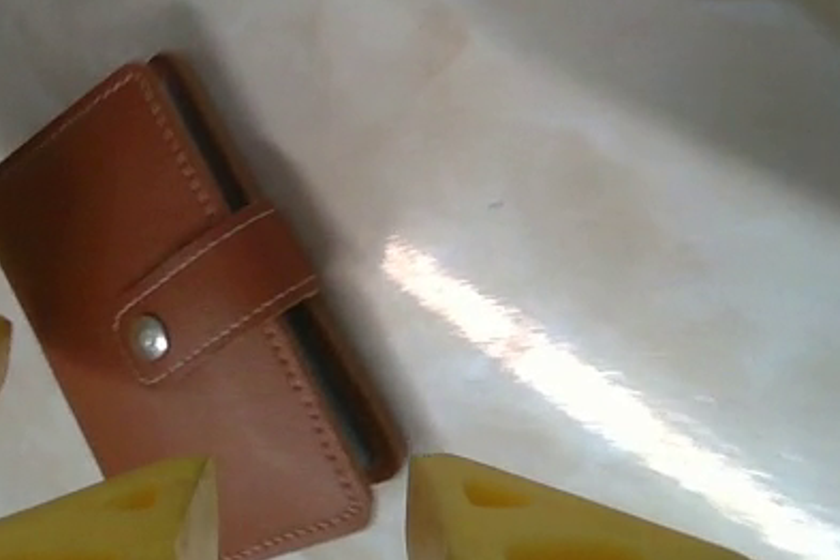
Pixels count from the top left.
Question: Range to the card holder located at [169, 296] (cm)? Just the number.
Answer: 16.9

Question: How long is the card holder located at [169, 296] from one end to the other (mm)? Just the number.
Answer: 103

